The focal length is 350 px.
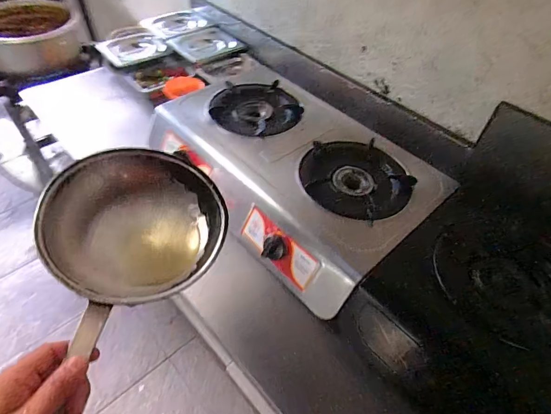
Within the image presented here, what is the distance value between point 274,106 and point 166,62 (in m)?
0.430

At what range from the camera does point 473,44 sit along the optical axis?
0.648 metres

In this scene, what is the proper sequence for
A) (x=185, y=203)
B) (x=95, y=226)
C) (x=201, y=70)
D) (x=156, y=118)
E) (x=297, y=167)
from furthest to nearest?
1. (x=201, y=70)
2. (x=156, y=118)
3. (x=297, y=167)
4. (x=185, y=203)
5. (x=95, y=226)

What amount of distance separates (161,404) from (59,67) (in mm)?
1603

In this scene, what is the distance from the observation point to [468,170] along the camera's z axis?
0.705 metres

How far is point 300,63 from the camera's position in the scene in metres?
0.905

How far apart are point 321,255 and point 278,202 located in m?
0.127

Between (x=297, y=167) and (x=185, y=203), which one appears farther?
(x=297, y=167)

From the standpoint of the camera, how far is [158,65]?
1.026 meters

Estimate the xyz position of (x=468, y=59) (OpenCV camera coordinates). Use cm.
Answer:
(36.6, -27.9, 66.4)

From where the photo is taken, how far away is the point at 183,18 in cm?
112.8

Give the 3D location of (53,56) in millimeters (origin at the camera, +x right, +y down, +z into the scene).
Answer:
(-1075, -729, 1693)

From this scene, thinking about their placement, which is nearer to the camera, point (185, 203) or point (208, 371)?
point (185, 203)

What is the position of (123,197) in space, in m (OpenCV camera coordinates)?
(-0.200, -0.012, 0.459)

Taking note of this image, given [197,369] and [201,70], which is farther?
[197,369]

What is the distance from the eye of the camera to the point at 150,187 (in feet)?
1.562

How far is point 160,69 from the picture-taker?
101.7 centimetres

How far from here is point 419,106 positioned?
0.759m

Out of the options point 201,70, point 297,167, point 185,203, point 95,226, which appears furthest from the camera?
point 201,70

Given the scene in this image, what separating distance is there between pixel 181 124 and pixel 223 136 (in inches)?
3.98

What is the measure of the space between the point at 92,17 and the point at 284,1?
1233 mm

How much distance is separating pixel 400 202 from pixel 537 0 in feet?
1.240

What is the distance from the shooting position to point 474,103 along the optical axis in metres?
0.684
